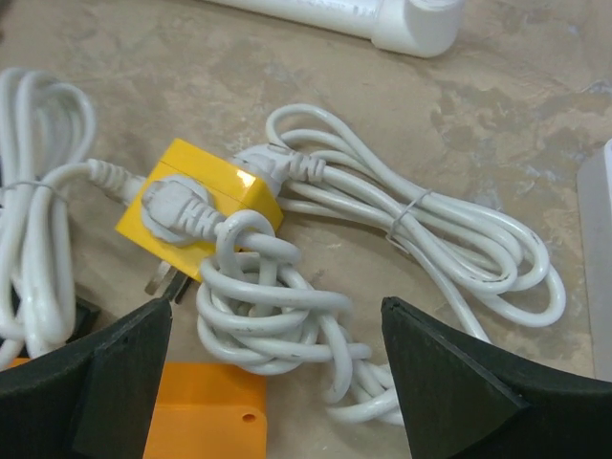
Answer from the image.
Work out how far the white plug at <172, 206> is from the camera's viewpoint. [centimeters] Digits only.
17.2
Depth difference? the spot at pixel <70, 65> vs. the yellow cube socket at <228, 185>. [centimeters] Digits only.
12.4
What's the distance from my viewpoint to the spot at pixel <322, 92>? [centimeters] Digits only.
28.2
Give an estimate of the distance between the yellow cube socket at <228, 185> and the white plug at <172, 206>. [centimeters] Digits only.
3.2
What depth does the camera see the spot at pixel <611, 26> at? [centimeters] Digits only.
27.2
Which of the two, the spot at pixel <340, 238> or the spot at pixel <71, 361>, is further from the camera?
spot at pixel <340, 238>
Hey, which is nearer the camera, the spot at pixel <423, 184> or the spot at pixel <513, 396>?
spot at pixel <513, 396>
